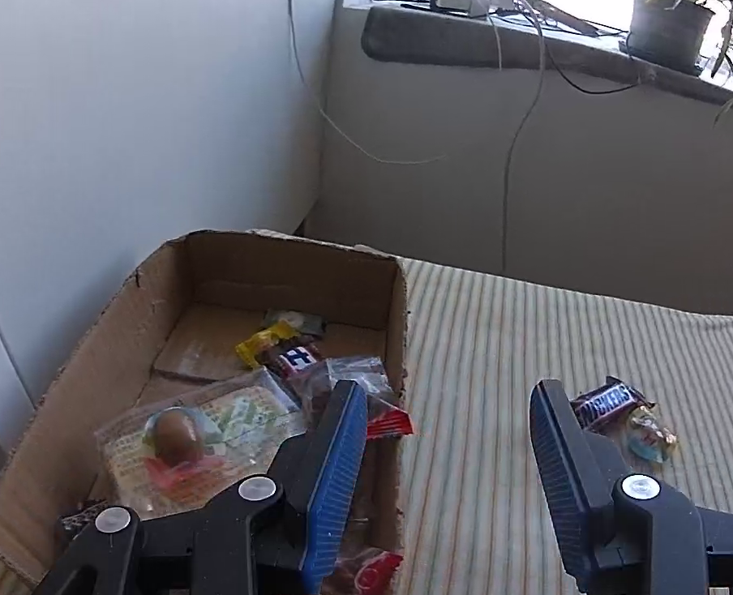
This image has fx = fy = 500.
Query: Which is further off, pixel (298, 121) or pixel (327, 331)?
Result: pixel (298, 121)
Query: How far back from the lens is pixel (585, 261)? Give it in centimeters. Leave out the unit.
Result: 74.9
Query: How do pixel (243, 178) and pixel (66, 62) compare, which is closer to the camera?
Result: pixel (66, 62)
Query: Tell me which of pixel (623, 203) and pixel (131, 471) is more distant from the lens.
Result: pixel (623, 203)
